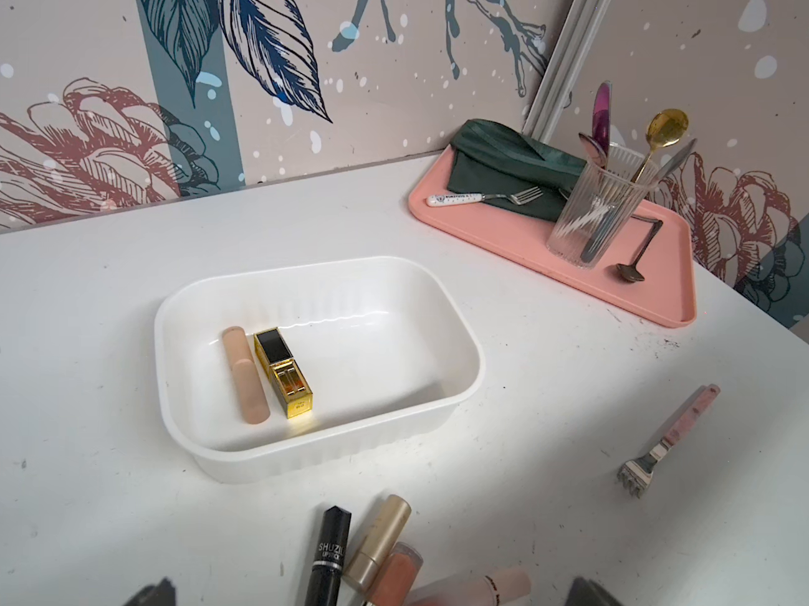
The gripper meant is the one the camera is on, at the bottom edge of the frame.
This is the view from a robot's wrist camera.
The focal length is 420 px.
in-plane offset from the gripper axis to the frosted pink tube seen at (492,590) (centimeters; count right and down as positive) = [8.3, 17.0]
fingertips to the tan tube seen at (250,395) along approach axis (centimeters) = 23.2
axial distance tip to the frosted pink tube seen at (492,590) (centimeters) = 12.6
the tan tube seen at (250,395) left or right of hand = left
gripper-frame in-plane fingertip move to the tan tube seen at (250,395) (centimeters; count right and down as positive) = [-9.7, 8.9]
